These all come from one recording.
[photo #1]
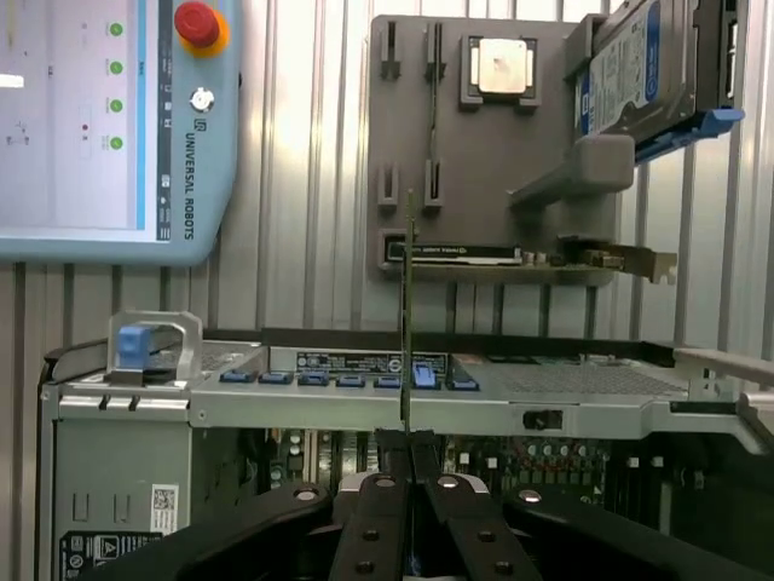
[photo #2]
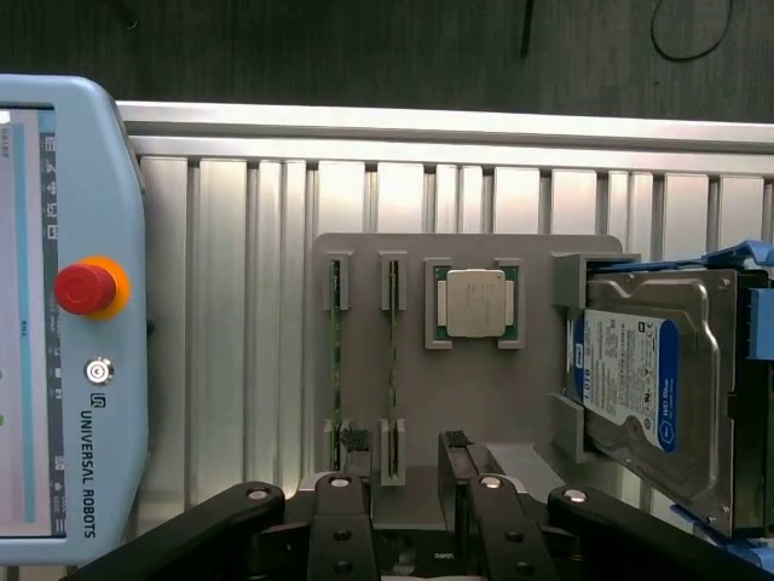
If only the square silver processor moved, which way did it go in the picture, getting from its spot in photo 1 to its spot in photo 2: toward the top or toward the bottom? Toward the bottom.
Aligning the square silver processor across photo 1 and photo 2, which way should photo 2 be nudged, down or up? Up.
